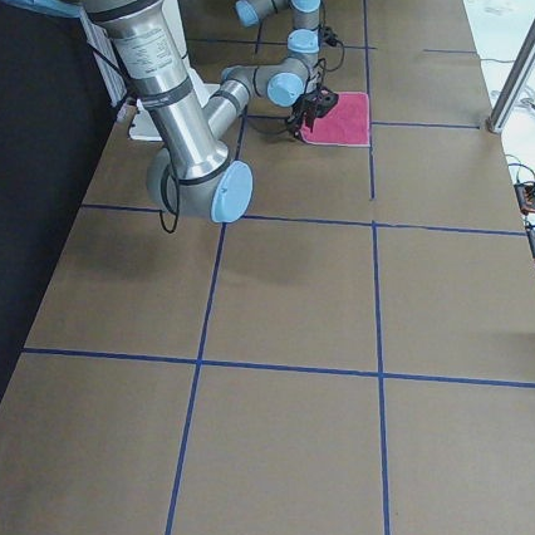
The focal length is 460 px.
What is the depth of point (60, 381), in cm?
100.0
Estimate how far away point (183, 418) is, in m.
0.954
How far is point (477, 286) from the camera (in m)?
1.127
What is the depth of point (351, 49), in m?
1.692
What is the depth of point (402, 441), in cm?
93.0
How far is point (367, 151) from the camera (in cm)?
139.3
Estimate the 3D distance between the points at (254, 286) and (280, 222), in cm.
20.3
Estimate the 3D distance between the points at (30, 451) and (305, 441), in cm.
54.9
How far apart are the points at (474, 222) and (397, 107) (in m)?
0.489
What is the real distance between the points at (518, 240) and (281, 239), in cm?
61.9
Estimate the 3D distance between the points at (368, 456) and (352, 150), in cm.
84.5
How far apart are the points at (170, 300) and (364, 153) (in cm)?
71.0
